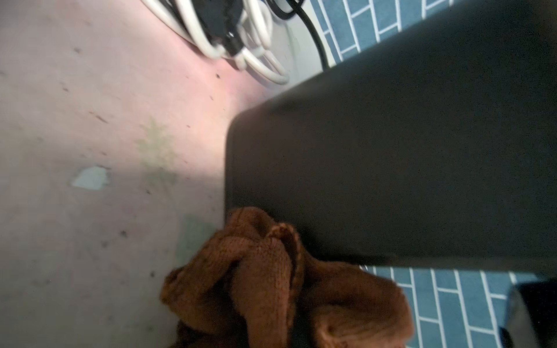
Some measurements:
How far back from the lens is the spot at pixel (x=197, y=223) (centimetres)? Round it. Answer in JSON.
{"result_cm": 12}
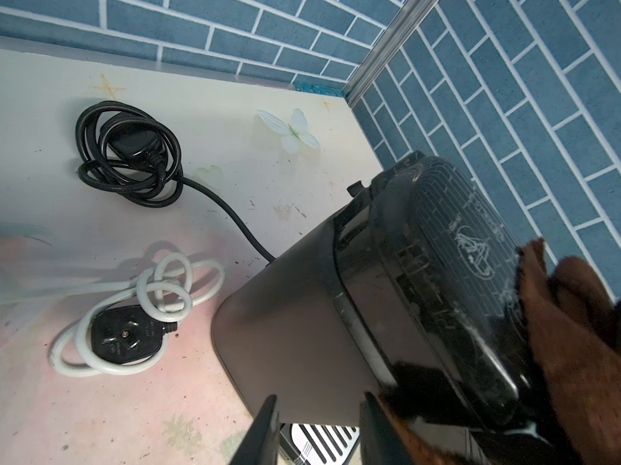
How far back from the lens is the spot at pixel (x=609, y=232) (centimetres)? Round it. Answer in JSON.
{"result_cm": 39}
